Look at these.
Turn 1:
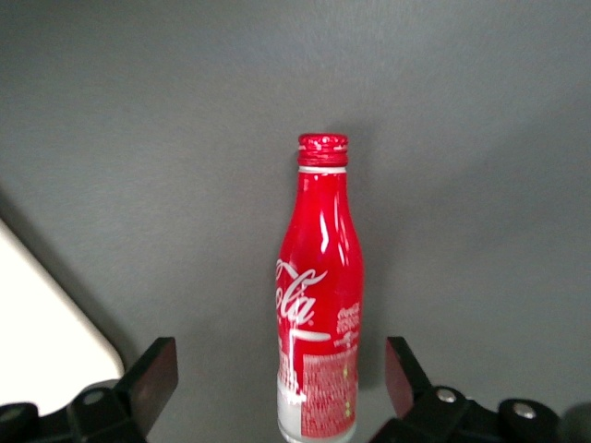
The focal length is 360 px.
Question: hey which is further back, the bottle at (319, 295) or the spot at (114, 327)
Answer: spot at (114, 327)

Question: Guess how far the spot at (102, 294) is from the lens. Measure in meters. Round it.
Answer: 0.24

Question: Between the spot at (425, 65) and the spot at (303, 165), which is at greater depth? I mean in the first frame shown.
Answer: spot at (425, 65)

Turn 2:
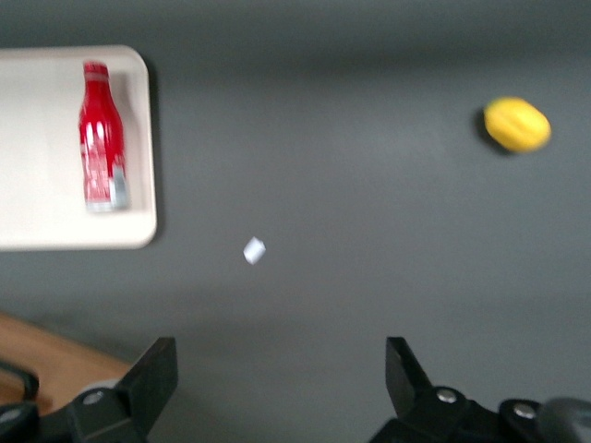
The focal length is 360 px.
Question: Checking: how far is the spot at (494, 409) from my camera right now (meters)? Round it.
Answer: 0.52

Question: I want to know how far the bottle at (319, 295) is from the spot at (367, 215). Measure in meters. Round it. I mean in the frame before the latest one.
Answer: 0.07

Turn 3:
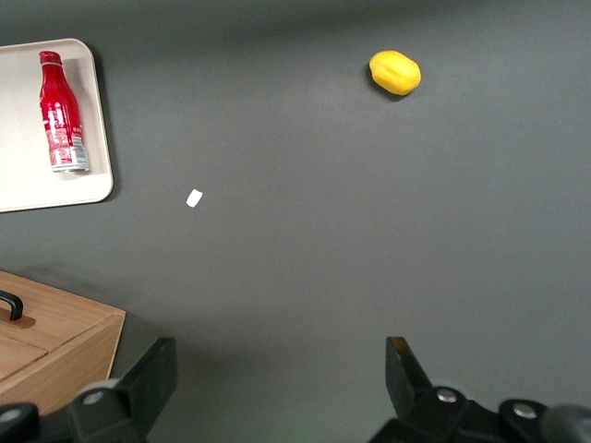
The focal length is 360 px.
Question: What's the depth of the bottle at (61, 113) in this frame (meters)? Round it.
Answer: 0.57

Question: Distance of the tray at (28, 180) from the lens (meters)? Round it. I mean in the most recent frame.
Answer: 0.61

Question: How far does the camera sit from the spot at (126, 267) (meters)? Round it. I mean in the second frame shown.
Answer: 0.51

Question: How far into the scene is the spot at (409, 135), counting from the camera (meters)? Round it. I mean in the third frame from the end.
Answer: 0.22

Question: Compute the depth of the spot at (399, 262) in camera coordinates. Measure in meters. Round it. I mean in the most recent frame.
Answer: 0.61

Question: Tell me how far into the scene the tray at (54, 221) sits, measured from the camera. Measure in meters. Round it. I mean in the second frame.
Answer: 0.50

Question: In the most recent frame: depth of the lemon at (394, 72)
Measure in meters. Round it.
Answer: 0.54

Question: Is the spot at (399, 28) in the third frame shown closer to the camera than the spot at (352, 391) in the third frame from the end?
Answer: nope

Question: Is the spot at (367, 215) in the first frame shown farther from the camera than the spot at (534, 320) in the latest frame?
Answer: nope

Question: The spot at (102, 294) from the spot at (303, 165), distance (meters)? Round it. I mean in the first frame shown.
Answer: 0.17

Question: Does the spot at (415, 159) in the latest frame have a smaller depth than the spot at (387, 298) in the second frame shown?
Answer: nope

